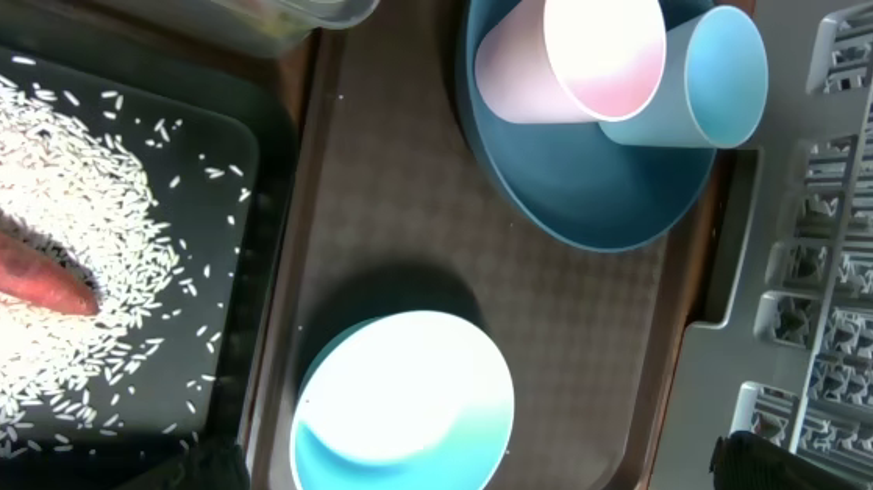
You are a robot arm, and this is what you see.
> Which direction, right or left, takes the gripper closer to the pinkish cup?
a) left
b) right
b
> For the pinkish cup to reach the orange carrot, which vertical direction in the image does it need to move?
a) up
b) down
b
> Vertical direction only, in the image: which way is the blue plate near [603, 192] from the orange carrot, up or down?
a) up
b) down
a
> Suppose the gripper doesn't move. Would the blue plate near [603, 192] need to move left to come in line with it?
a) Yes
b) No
a
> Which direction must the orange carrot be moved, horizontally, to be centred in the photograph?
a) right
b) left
a
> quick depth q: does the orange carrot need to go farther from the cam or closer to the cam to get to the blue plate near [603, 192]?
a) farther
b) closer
a
